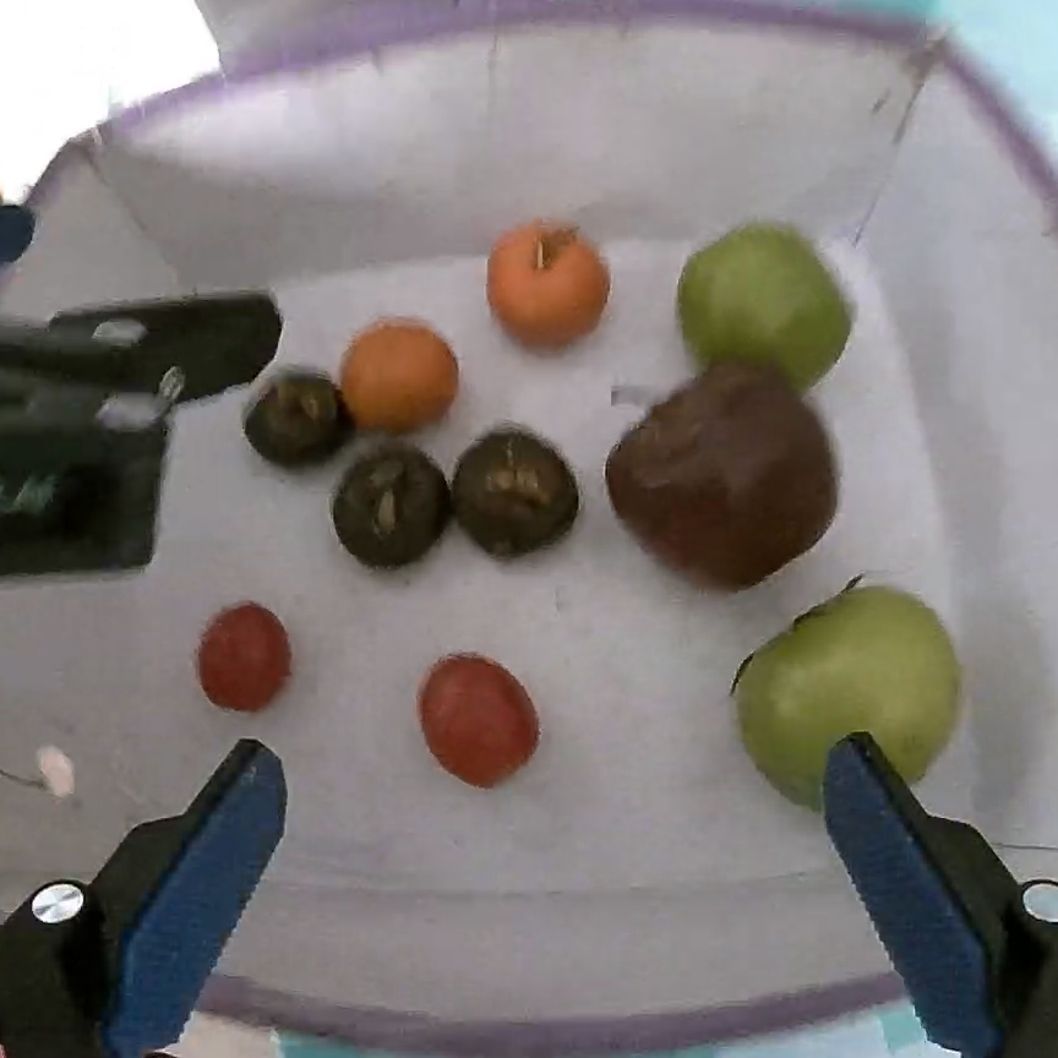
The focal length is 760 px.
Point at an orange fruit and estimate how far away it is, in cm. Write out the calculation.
Pixel: (399, 374)
Opposite edges: (339, 376), (458, 376)
Size in pixels = 458 - 339 = 119 px
Physical size ~ 4.0 cm
Distance = focal length * physical size / size in pixels = 760 * 4.0 / 119 = 25.5 cm
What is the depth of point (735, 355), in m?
0.214
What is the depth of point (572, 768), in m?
0.220
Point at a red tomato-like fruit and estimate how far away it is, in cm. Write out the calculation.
Pixel: (480, 721)
Opposite edges: (430, 674), (521, 766)
Size in pixels = sqrt((521 - 430)**2 + (766 - 674)**2) = 129 px
Physical size ~ 3.7 cm
Distance = focal length * physical size / size in pixels = 760 * 3.7 / 129 = 21.8 cm
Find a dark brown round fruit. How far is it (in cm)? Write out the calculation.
Pixel: (392, 501)
Opposite edges: (348, 550), (434, 463)
Size in pixels = sqrt((434 - 348)**2 + (550 - 463)**2) = 122 px
Physical size ~ 3.9 cm
Distance = focal length * physical size / size in pixels = 760 * 3.9 / 122 = 24.3 cm
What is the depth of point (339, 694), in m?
0.233
